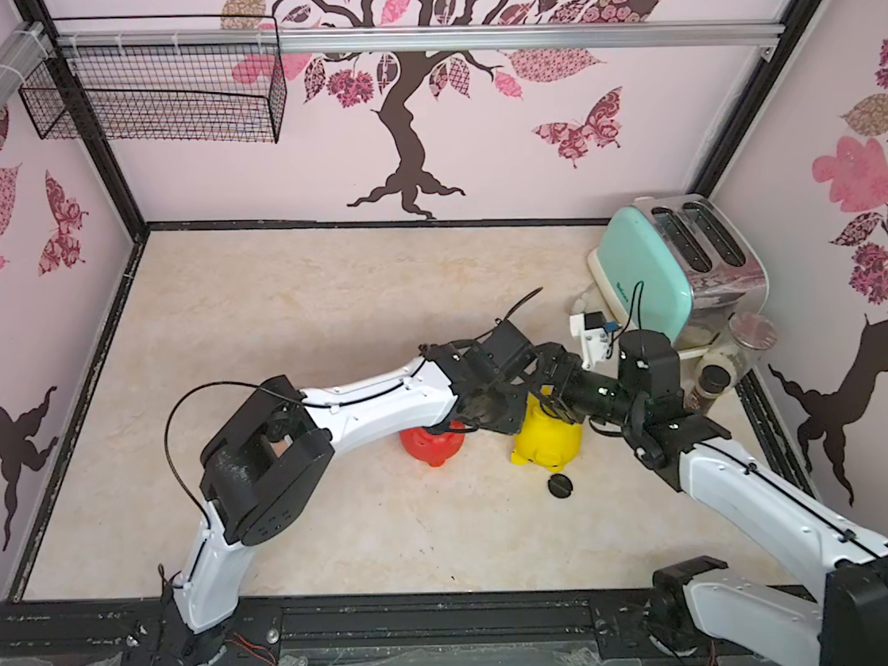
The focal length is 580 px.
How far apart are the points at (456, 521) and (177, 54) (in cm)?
85.1
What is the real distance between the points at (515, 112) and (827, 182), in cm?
50.8
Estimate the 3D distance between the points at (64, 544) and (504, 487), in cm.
64.8
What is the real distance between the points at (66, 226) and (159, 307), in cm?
21.3
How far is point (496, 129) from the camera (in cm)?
112.6
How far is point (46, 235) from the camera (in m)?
0.97
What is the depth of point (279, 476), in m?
0.48
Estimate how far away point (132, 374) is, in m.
1.01
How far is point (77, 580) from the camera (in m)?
0.80
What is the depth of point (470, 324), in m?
1.08
